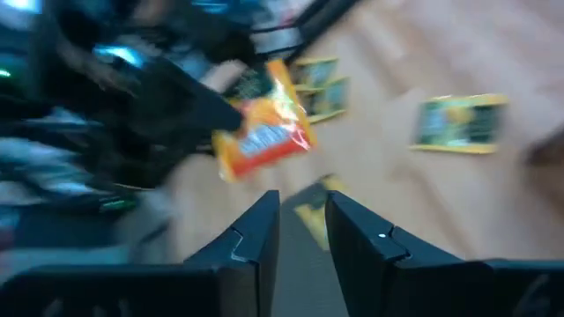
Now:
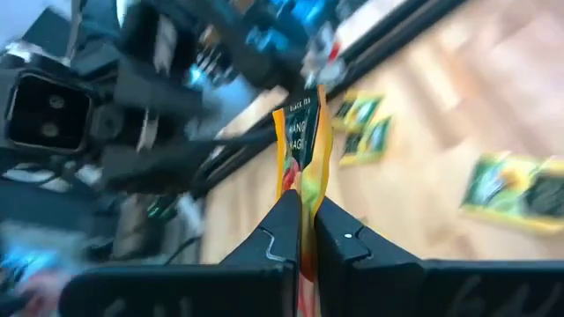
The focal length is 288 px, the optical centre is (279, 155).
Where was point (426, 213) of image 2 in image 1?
[386, 157]
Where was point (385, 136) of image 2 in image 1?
[342, 94]
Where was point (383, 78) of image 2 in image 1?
[335, 42]
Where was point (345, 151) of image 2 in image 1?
[308, 112]
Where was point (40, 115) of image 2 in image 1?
moved
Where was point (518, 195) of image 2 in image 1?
[459, 129]
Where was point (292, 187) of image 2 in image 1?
moved
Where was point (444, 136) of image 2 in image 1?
[393, 86]
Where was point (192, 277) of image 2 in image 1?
on the gripper
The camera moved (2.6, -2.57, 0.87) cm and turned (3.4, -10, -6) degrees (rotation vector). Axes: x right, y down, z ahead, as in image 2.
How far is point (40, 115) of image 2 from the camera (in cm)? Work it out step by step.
Same point in image 1: it moved, so can't triangulate
Estimated depth ≈ 17.3 cm
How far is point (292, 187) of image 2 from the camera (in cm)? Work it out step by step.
Same point in image 1: it moved, so can't triangulate
Estimated depth ≈ 10.6 cm
